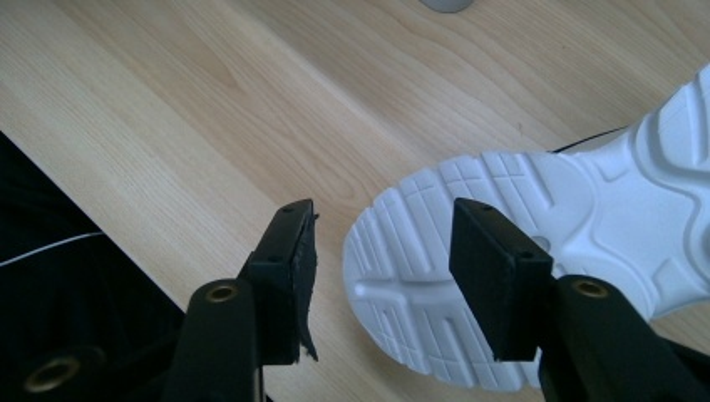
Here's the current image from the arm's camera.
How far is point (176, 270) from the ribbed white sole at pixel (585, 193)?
0.213 m
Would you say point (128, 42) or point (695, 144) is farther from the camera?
Point (128, 42)
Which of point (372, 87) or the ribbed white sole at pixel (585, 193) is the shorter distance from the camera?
The ribbed white sole at pixel (585, 193)
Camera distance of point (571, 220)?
0.139 m
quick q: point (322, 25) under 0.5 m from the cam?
Yes
